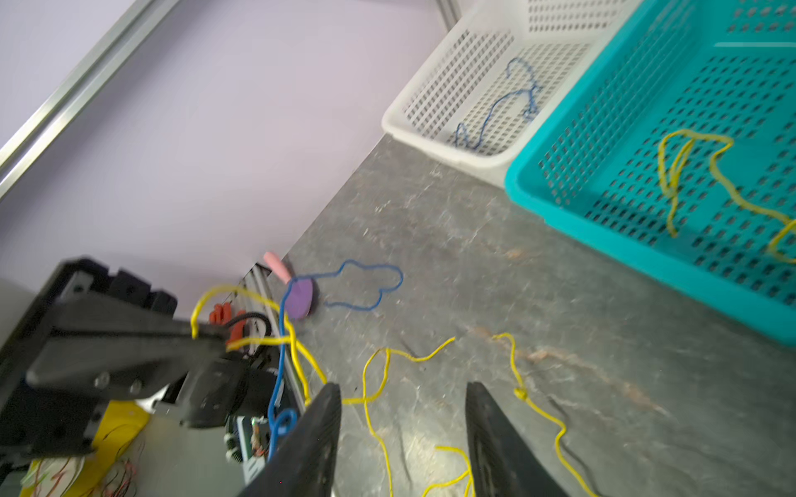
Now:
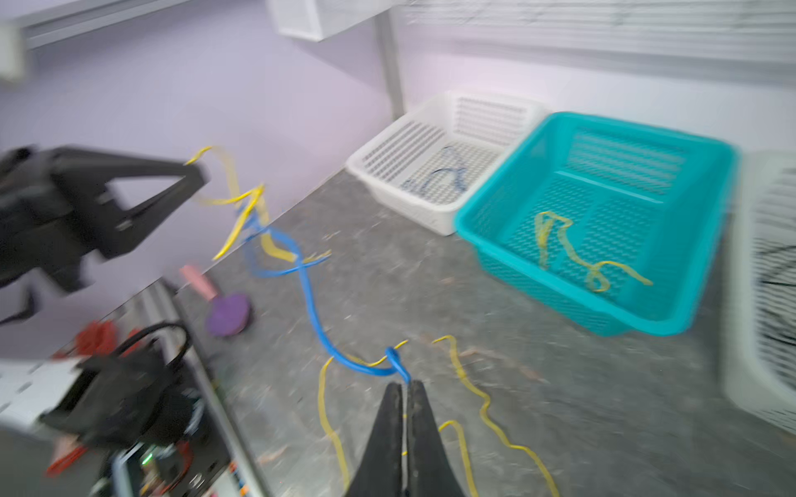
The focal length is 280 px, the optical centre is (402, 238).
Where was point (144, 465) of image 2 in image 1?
[252, 425]
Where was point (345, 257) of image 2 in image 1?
[396, 231]
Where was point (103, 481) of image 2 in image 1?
[229, 434]
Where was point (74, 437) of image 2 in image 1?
[177, 423]
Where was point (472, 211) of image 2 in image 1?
[534, 160]
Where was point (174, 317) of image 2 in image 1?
[265, 300]
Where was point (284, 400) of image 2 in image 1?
[343, 386]
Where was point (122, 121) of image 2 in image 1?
[180, 137]
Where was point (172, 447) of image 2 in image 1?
[264, 417]
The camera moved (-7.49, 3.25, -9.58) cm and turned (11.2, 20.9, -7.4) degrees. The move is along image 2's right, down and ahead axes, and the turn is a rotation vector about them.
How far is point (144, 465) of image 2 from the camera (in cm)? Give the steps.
In image 1: (252, 425)
Lens distortion: small, but non-square pixels can throw off triangulation
Depth ≈ 36.4 cm
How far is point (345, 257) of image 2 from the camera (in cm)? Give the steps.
In image 1: (396, 231)
Lens distortion: small
Without the rotation = (396, 231) rotated by (-11.2, -20.9, 7.4) degrees = (284, 280)
Disparity in x = 284 - 345 = -61 px
Pixels from centre = 284 - 402 = -118 px
Depth = (focal length * move right - pixels from centre * move ahead) / disparity = (280 * (-7.49) - (-118) * (-9.58)) / (-61) = (-2097.2 - 1130.44) / (-61) = -3227.64 / (-61) = 52.9 cm
